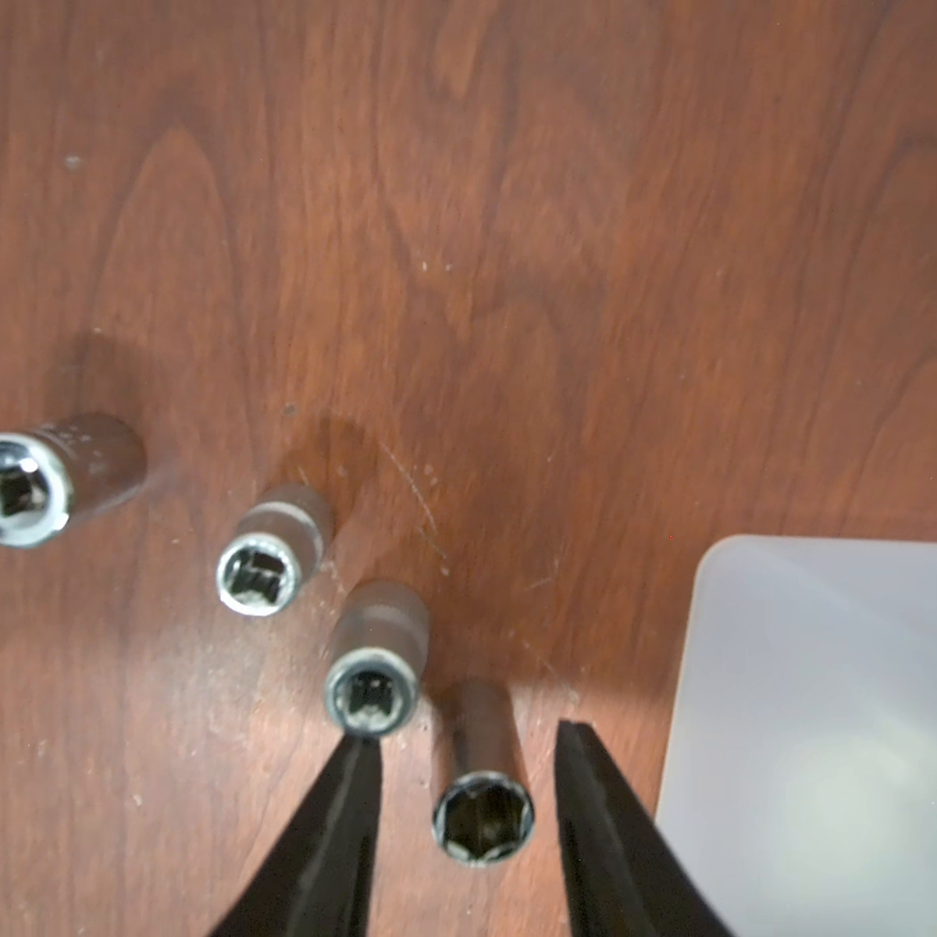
Prompt: Can you estimate how wide the chrome socket near (x=282, y=538) actually is? [centimetres] Answer in a sentence.
Response: A grasp on the chrome socket near (x=282, y=538) requires a jaw opening of about 1.4 cm.

Prompt: Can you estimate how wide the hex socket near (x=381, y=639) actually is? [centimetres] Answer in a sentence.
Response: A grasp on the hex socket near (x=381, y=639) requires a jaw opening of about 1.6 cm.

Prompt: Tell me the distance from the camera to the chrome socket near (x=282, y=538). [centimetres] Answer in a sentence.
Response: Relative to the camera, the chrome socket near (x=282, y=538) sits at a depth of 8.5 cm.

Prompt: Give the depth of the hex socket near (x=381, y=639) relative to the camera. [centimetres] Answer in a sentence.
Response: The camera depth at the hex socket near (x=381, y=639) is 8.9 cm.

Prompt: How long is the chrome socket near (x=282, y=538)? [centimetres] Answer in a sentence.
Response: At full length, the chrome socket near (x=282, y=538) measures close to 2.4 cm.

